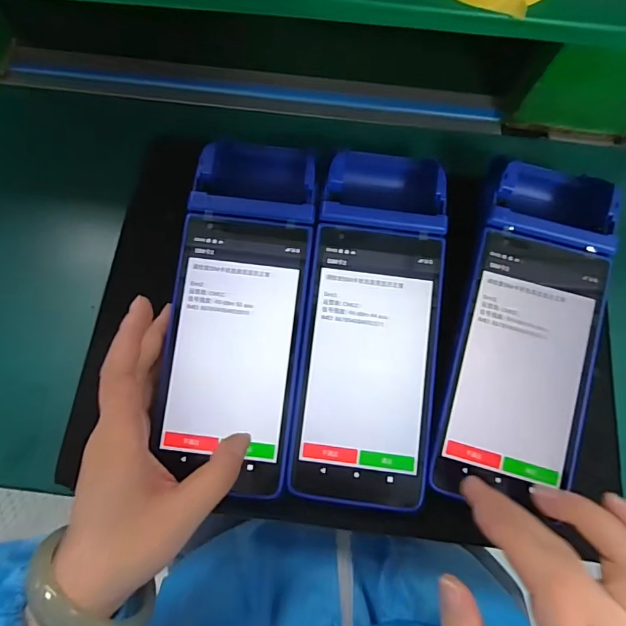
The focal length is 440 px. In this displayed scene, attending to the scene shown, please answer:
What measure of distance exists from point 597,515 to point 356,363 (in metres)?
0.135

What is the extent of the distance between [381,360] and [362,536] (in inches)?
6.09

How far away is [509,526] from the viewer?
8.56 inches

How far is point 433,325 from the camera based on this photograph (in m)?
0.272

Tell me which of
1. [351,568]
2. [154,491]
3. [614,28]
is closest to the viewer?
[154,491]

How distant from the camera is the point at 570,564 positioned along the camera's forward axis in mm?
208

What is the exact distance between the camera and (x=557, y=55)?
284 mm

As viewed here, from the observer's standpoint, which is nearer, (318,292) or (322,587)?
(318,292)

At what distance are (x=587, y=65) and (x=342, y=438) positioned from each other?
0.296m

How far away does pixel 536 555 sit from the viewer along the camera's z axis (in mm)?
207

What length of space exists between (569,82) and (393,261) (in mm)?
188

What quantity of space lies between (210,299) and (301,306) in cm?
5.6

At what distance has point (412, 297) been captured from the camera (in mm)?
272

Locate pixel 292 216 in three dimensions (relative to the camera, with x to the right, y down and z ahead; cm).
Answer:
(-1.3, -6.2, 27.3)

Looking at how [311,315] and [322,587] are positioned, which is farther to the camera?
[322,587]

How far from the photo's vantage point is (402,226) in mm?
274

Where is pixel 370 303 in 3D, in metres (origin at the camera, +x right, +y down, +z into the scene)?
(0.035, -0.007, 0.273)

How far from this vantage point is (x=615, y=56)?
28.1 cm

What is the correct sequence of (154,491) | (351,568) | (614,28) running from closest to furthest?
(154,491), (614,28), (351,568)

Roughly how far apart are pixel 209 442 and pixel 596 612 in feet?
0.648

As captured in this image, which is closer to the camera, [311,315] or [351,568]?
[311,315]

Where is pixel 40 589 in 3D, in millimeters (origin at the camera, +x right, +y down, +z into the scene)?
(-131, 131, 223)

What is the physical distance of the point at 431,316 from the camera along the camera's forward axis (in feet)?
0.893
